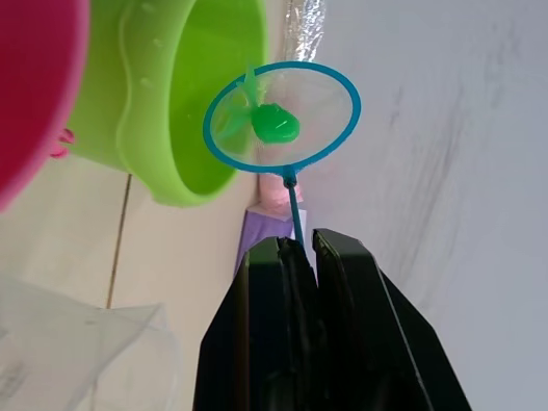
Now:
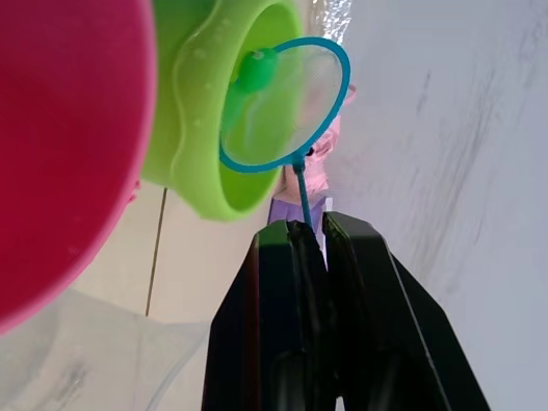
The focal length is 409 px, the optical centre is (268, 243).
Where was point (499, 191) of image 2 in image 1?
[471, 206]
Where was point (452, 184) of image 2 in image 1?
[426, 198]
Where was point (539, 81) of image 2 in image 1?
[506, 100]
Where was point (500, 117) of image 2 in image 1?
[470, 133]
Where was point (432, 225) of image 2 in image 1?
[406, 238]
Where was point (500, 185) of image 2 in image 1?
[472, 200]
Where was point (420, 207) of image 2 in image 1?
[395, 221]
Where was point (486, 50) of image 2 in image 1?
[455, 69]
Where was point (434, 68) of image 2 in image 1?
[406, 85]
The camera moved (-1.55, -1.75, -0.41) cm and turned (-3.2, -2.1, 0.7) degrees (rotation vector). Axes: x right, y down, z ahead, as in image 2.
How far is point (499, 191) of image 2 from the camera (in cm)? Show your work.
Match in image 1: (471, 206)
Lens distortion: small
Without the rotation = (471, 206) rotated by (3.2, 2.1, -0.7) degrees = (491, 179)
Shift in y = 179 - 191 = -12 px
Pixels from centre = 179 - 243 = -64 px
Depth = (focal length * move down - pixels from centre * move ahead) / shift = (409 * (-1.75) - (-64) * (-0.41)) / (-12) = (-715.75 - 26.24) / (-12) = -741.99 / (-12) = 61.8 cm
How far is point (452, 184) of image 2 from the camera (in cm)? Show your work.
Match in image 1: (426, 198)
Lens distortion: small
Without the rotation = (426, 198) rotated by (3.2, 2.1, -0.7) degrees = (444, 172)
Shift in y = 172 - 184 = -12 px
Pixels from centre = 172 - 243 = -71 px
Depth = (focal length * move down - pixels from centre * move ahead) / shift = (409 * (-1.75) - (-71) * (-0.41)) / (-12) = (-715.75 - 29.11) / (-12) = -744.86 / (-12) = 62.1 cm
